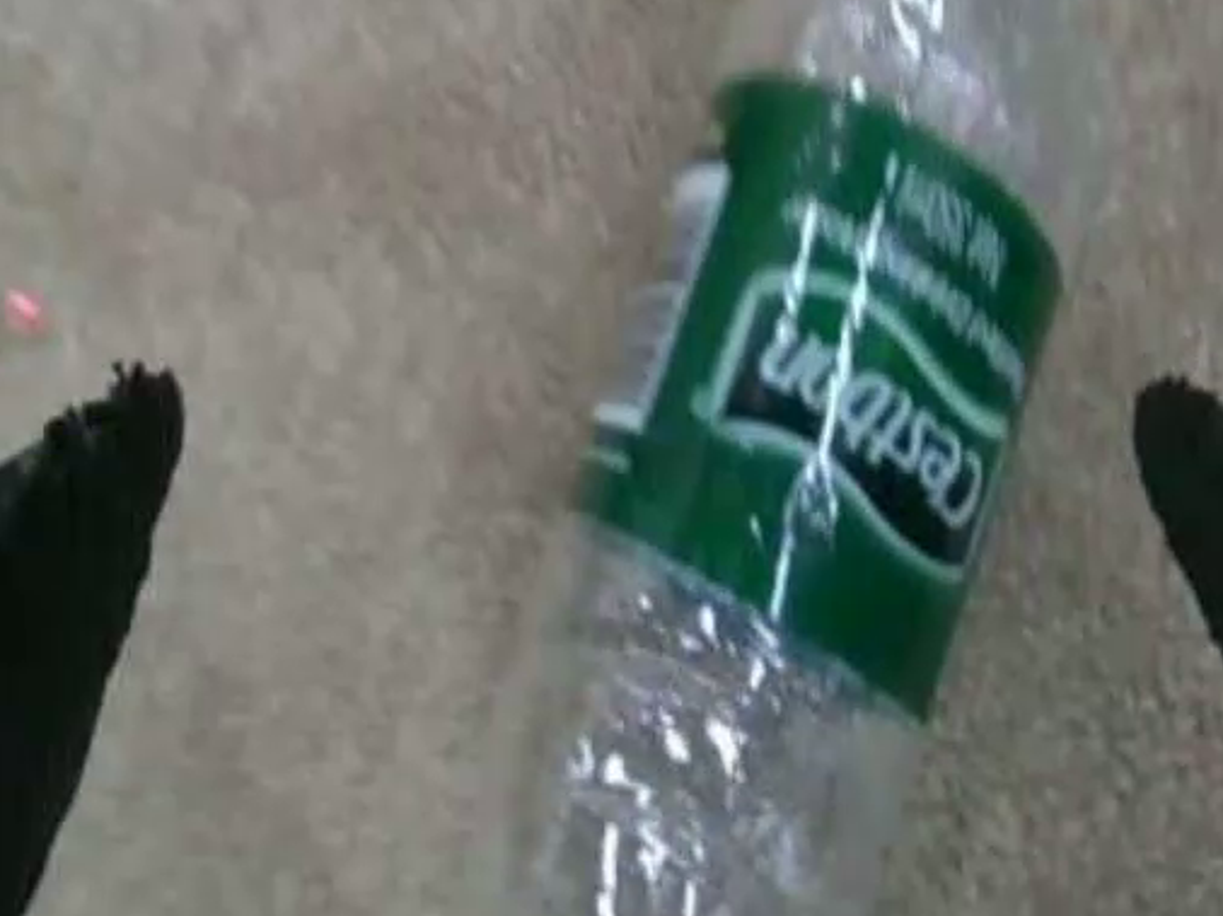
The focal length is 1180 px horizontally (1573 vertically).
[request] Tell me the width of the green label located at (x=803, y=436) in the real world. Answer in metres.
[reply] 0.058 metres
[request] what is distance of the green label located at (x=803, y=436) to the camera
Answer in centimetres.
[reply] 16.9 centimetres
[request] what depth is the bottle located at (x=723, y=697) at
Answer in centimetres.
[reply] 17.1 centimetres
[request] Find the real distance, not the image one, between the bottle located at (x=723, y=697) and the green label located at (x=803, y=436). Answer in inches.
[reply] 1.2 inches
